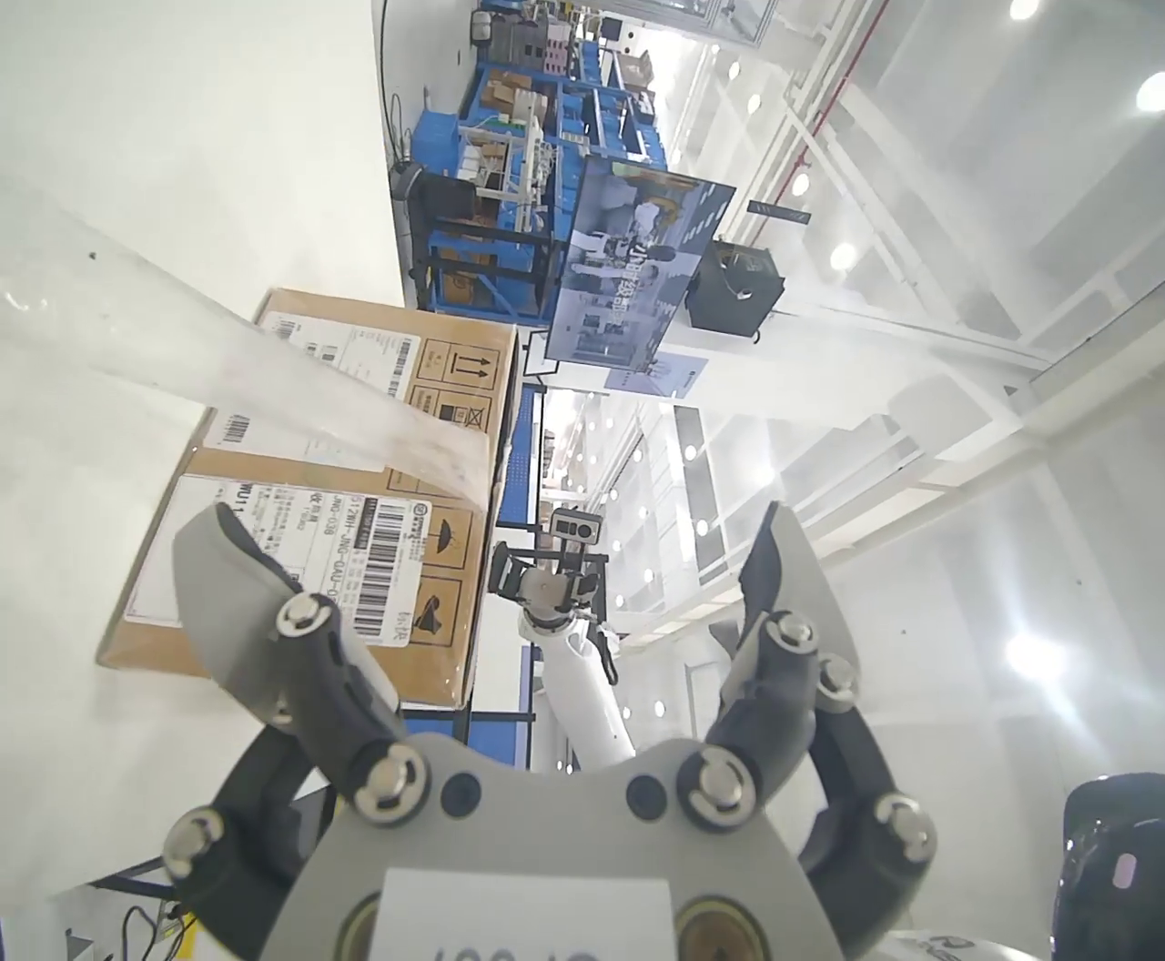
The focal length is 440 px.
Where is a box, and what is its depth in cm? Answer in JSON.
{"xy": [398, 549], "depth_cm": 22.1}
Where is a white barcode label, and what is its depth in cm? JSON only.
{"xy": [358, 549], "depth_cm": 21.7}
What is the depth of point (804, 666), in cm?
7.3
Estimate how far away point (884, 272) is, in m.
4.072
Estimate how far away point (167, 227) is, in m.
0.180
